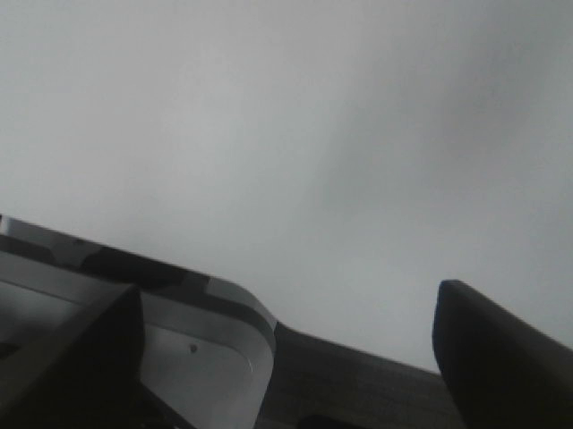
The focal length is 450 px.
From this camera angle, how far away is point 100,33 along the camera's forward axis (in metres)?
0.31

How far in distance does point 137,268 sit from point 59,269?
5.7 centimetres

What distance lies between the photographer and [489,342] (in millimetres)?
93

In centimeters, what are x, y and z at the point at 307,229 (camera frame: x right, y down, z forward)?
(1.6, 2.3, 33.4)

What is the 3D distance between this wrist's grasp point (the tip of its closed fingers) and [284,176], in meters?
0.21

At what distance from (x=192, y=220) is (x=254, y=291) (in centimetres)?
7.4

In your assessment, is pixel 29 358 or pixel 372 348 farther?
pixel 372 348

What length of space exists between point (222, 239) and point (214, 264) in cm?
2.2

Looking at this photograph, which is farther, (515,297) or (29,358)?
(515,297)

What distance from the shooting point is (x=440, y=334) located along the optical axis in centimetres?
11.6

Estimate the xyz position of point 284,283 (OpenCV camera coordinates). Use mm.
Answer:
(-2, 65, 346)

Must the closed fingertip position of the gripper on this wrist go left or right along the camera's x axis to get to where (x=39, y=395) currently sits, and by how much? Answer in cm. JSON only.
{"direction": "left", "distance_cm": 4.0}

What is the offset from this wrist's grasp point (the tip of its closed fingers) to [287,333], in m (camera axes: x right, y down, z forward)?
(0.001, 0.076, 0.236)

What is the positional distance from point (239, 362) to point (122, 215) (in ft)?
0.47

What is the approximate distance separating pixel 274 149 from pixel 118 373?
232 mm

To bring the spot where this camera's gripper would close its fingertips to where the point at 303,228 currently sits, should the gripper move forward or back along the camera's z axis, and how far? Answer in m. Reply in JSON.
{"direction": "forward", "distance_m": 0.214}

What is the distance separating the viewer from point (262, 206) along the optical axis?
1.089 ft

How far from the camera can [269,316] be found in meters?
0.35

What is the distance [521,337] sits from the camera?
8.8 centimetres

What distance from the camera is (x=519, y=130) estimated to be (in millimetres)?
310

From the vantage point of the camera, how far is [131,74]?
1.029 ft

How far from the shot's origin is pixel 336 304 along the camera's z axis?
34.7 centimetres

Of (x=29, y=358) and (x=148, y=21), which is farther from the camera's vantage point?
(x=148, y=21)

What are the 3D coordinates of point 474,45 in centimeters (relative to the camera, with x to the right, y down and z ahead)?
(12.4, -10.2, 29.9)

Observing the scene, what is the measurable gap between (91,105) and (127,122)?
27 millimetres
